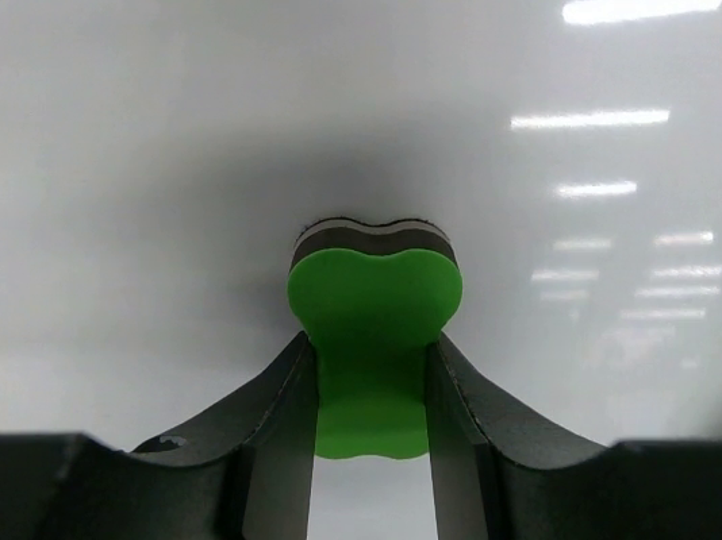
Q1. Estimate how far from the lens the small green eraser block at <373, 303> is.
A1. 12.8 cm

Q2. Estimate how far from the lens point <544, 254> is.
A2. 14.3 cm

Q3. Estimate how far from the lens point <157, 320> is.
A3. 16.4 cm

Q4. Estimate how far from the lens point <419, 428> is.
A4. 14.0 cm

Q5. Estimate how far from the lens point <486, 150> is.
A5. 12.8 cm

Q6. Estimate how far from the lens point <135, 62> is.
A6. 12.1 cm

